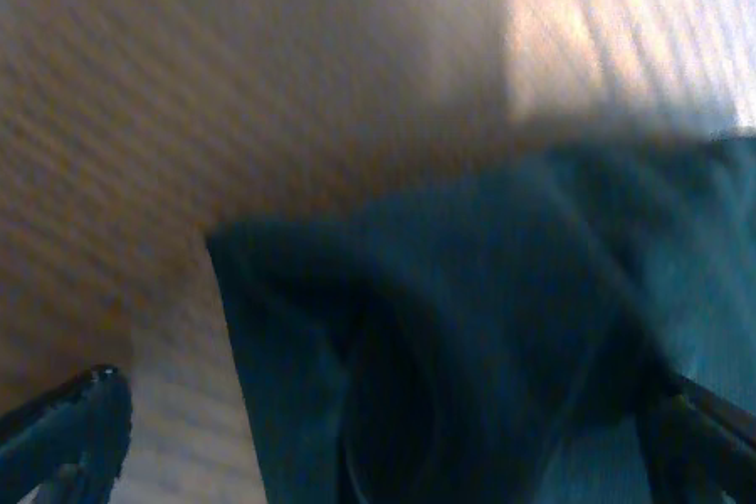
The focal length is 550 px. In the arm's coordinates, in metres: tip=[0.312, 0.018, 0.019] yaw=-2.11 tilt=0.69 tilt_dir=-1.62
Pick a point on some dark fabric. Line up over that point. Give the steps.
Dark fabric: at (457, 320)
Spot straight below the gripper: (307, 348)
Offset right in the picture ≈ 0.026 m
Offset up in the picture ≈ 0.007 m
Picture right, in the arm's axes = (cos(yaw), sin(yaw)) = (cos(-2.11), sin(-2.11)) = (-0.513, -0.858)
Picture up, in the arm's axes = (-sin(yaw), cos(yaw)) = (0.858, -0.513)
Move = offset right * picture right + offset up * picture up = 0.026 * (-0.513, -0.858) + 0.007 * (0.858, -0.513) = (-0.007, -0.026) m
Target = tip + move = (0.312, 0.018) + (-0.007, -0.026) = (0.305, -0.008) m
Length of the move = sqrt((-0.007)^2 + (-0.026)^2) = 0.027 m
Lined up to begin with (within 0.02 m)? 0.027 >= 0.02, so no
